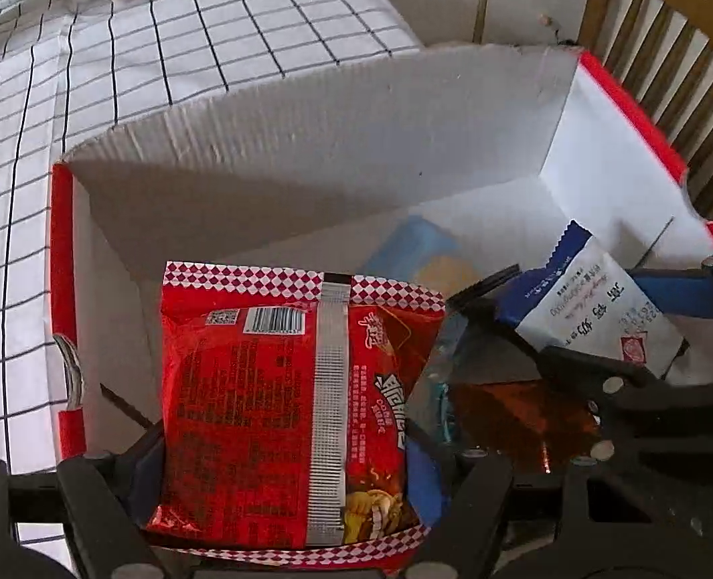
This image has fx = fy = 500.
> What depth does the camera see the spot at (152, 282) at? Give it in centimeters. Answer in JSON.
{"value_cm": 27.8}
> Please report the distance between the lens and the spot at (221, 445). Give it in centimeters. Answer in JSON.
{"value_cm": 12.6}
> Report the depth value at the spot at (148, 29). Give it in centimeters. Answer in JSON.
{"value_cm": 43.3}
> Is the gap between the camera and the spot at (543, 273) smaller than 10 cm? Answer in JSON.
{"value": false}
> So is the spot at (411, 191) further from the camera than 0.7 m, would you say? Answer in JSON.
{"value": false}
